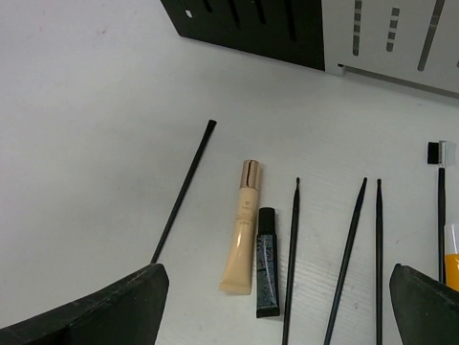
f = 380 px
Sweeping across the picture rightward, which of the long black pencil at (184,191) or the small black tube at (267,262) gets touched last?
the small black tube
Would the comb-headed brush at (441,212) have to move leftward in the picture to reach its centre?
yes
